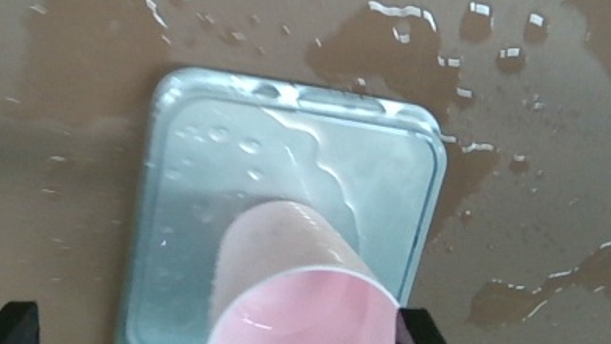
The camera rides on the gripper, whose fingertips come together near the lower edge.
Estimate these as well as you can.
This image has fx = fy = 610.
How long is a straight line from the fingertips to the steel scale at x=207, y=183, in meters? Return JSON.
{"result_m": 0.126}
